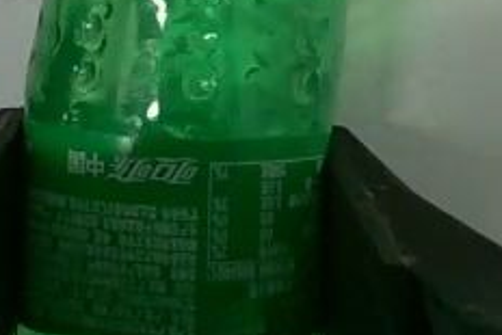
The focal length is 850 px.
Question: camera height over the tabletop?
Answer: The camera is 0.170 metres above the tabletop.

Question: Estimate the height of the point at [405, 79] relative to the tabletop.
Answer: Relative to the tabletop, the height of the point at [405, 79] is 0.000 metres.

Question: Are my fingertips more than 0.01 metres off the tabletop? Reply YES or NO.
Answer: YES.

